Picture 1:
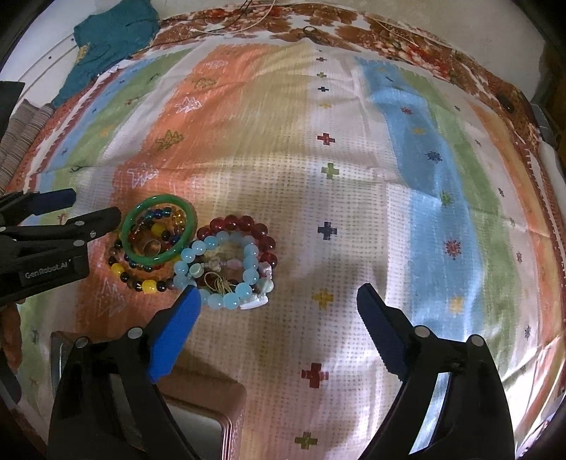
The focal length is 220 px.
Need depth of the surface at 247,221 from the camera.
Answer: Roughly 177 mm
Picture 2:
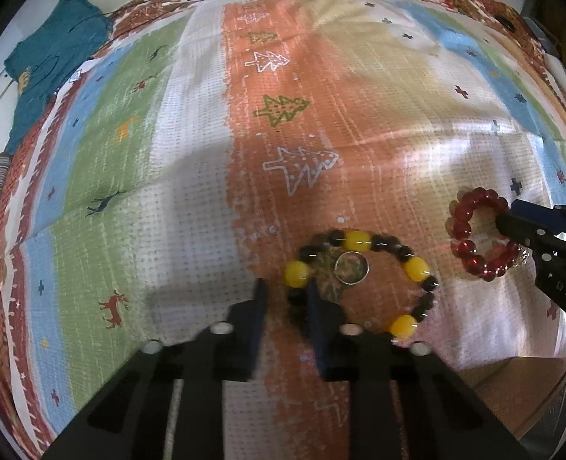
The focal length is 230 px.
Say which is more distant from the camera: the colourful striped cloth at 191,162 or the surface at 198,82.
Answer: The surface at 198,82
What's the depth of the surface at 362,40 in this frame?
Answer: Roughly 183 mm
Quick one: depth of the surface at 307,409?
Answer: Roughly 92 mm
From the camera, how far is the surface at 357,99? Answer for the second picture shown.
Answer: Roughly 151 mm
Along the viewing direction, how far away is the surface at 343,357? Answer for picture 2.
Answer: Roughly 68 mm
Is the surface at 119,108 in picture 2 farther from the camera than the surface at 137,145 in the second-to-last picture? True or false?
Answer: False
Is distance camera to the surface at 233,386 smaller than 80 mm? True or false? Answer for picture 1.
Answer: False
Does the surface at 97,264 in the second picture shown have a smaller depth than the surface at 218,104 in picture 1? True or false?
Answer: True
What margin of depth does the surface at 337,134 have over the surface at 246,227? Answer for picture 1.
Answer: Roughly 48 mm
